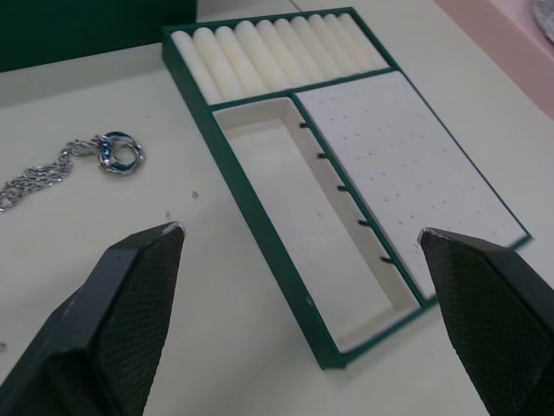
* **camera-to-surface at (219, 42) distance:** 220 millimetres
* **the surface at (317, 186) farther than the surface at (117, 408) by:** 138 millimetres
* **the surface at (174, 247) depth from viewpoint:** 93 millimetres
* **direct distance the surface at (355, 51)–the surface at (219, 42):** 98 millimetres
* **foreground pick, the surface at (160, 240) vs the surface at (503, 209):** The surface at (160, 240)
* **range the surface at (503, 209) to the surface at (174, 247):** 203 millimetres
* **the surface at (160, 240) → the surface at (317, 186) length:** 128 millimetres
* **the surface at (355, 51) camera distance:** 249 millimetres
